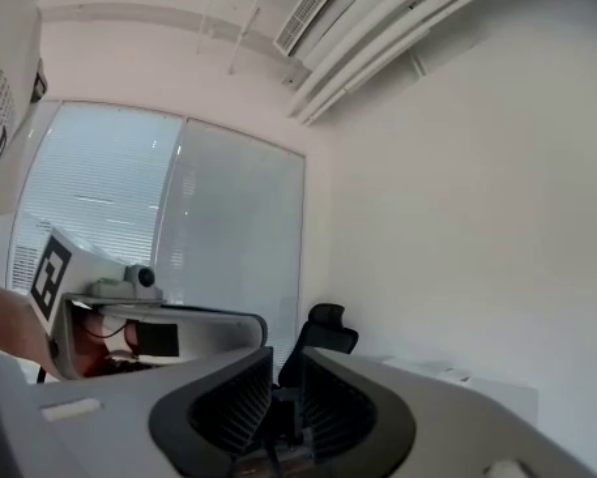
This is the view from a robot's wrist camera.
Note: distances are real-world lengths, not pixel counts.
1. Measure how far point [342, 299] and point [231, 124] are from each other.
~5.6 ft
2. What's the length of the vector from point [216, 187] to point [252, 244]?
~1.7 ft
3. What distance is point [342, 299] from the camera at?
~5.2 ft
